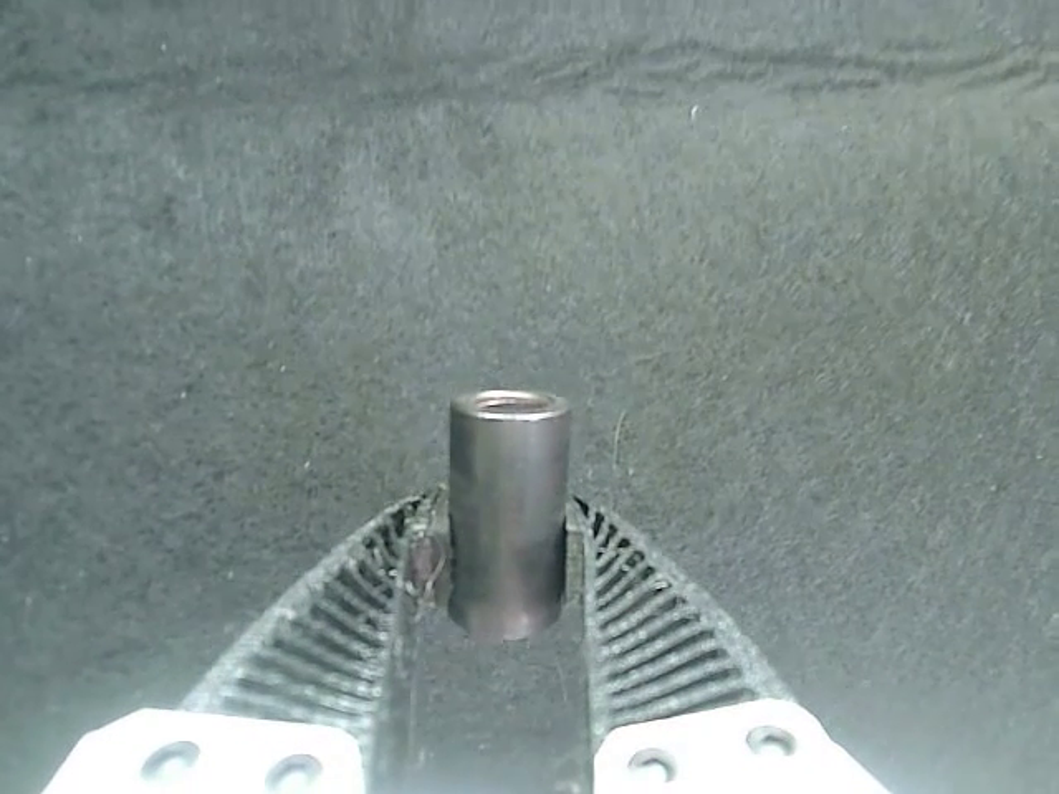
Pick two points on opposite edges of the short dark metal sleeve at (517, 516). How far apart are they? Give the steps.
Real size ≈ 1.8 cm
Edge pixels: (449, 515), (564, 518)
Apparent size = √((564 − 449)² + (518 − 515)²) = 115 px
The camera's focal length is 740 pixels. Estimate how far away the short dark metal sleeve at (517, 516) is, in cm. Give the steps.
Distance from the camera = focal length × real size ÷ apparent size = 740 × 1.8 ÷ 115 = 11.6 cm
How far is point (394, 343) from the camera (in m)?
0.160
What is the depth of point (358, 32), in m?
0.175
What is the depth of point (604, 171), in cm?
18.6
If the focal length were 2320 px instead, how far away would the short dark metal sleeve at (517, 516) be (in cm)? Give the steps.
Distance from the camera = focal length × real size ÷ apparent size = 2320 × 1.8 ÷ 115 = 36.3 cm
